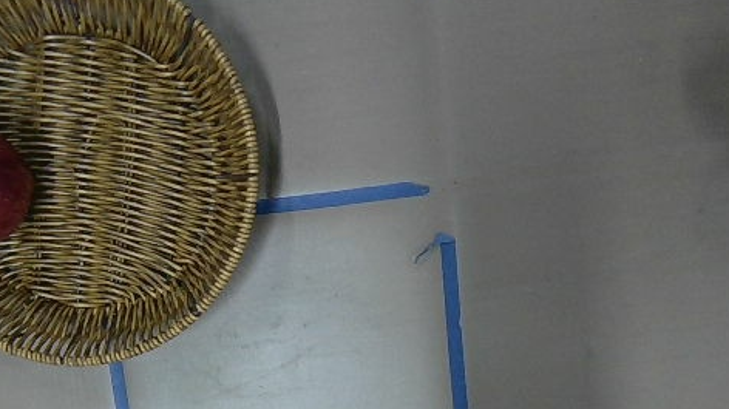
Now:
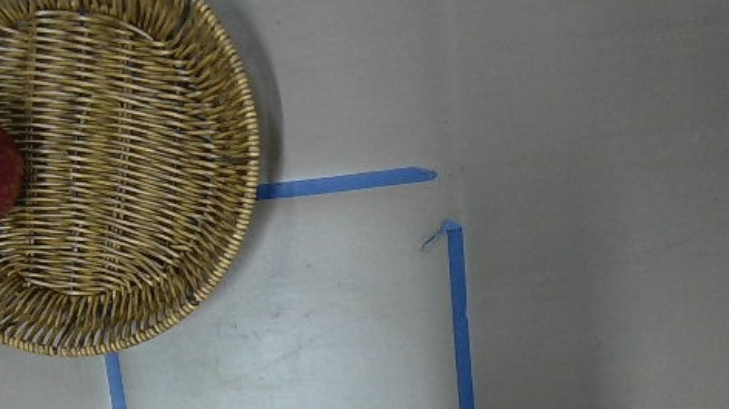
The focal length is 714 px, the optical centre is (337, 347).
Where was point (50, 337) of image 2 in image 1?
[57, 347]
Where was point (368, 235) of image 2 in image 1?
[364, 247]
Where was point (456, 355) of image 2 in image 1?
[450, 363]
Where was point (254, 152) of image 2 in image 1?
[253, 168]
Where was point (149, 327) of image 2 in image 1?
[152, 338]
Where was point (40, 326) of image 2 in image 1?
[48, 337]
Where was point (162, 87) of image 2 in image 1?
[165, 107]
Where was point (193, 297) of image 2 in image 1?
[195, 308]
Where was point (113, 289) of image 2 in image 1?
[118, 301]
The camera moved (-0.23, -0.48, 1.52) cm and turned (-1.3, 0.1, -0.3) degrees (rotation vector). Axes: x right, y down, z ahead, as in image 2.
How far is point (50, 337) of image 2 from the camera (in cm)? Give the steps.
Same point in image 1: (57, 347)
Lens distortion: small
Corrected for the turn = (57, 347) rotated by (1.3, -0.1, 0.3) degrees = (56, 329)
Shift in y = 329 - 337 = -8 px, too small to triangulate
Depth by eye ≈ 46.3 cm
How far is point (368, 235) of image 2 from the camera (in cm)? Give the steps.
Same point in image 1: (364, 247)
Lens distortion: small
Corrected for the turn = (364, 247) rotated by (1.3, -0.1, 0.3) degrees = (363, 231)
Shift in x = 363 - 368 = -5 px, too small to triangulate
Depth by eye ≈ 46.0 cm
